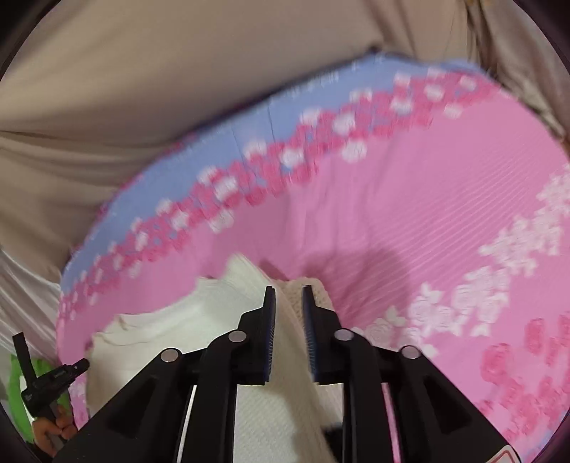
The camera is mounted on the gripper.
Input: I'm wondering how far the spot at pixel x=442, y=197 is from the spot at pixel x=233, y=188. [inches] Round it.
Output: 10 in.
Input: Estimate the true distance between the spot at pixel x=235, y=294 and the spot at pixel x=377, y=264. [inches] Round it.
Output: 5 in.
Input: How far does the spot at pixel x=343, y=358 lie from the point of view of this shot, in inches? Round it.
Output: 3 in.
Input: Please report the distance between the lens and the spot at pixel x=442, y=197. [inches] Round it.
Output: 7 in.
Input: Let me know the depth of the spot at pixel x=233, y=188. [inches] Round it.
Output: 12 in.
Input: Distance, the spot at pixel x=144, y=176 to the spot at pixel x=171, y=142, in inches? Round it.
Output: 5 in.
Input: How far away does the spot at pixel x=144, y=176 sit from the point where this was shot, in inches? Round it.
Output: 19 in.
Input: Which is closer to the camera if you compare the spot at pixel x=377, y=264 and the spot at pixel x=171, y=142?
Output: The spot at pixel x=377, y=264.
